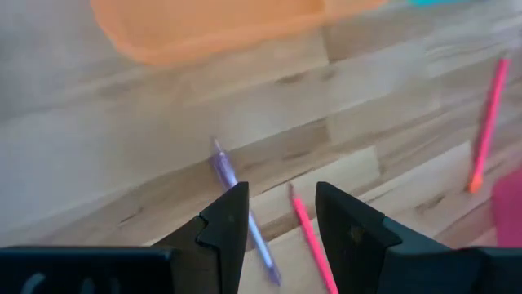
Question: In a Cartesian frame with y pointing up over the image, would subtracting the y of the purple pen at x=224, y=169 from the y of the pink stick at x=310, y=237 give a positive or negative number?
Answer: Negative.

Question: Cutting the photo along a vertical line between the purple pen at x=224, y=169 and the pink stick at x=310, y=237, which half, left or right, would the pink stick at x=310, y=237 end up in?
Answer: Right.

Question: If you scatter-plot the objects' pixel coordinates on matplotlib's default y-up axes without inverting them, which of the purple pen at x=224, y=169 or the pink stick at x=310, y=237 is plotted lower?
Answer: The purple pen.

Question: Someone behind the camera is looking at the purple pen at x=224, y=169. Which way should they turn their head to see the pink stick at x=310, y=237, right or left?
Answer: Right.

